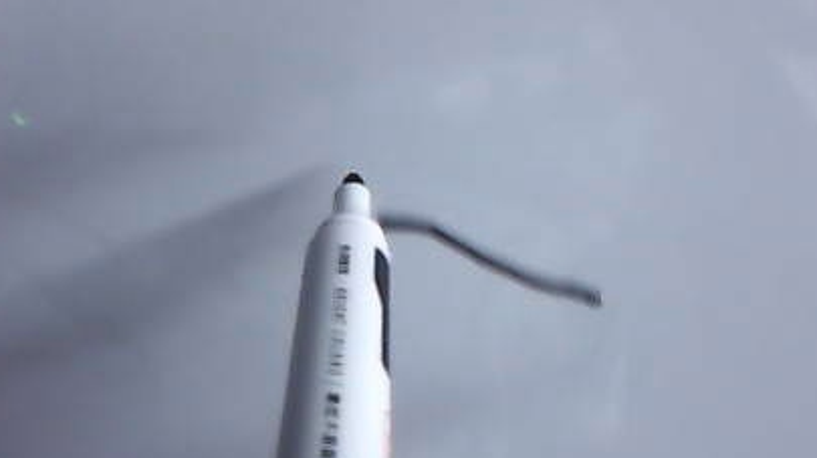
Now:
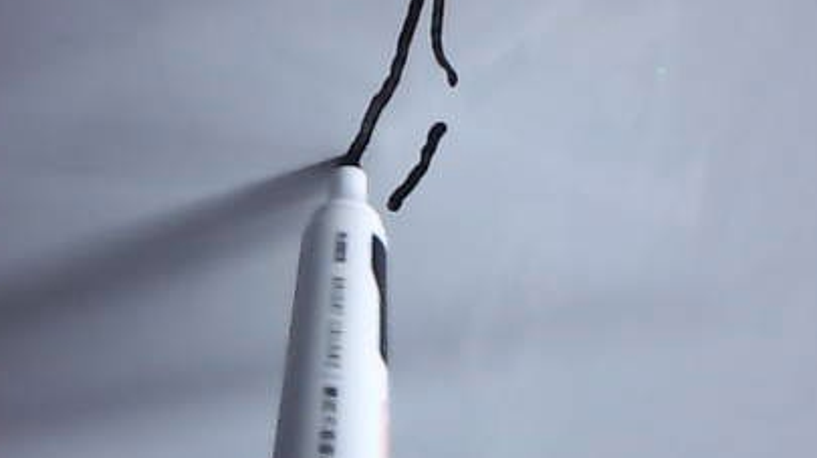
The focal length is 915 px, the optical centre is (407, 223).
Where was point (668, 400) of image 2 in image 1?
out of view
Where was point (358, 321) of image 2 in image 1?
moved
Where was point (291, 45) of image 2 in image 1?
[260, 381]
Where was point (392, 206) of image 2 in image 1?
out of view
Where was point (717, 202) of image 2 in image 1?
out of view
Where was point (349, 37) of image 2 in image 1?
hidden
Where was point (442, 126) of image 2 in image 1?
hidden
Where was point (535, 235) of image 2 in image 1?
out of view
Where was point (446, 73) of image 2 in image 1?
hidden
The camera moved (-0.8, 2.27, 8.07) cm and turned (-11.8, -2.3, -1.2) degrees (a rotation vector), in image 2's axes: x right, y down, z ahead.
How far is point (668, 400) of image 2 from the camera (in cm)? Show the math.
Match in image 1: out of view, so can't triangulate
Estimated depth ≈ 19.5 cm
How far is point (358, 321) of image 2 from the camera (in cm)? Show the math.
Match in image 1: it moved, so can't triangulate
Estimated depth ≈ 13.7 cm
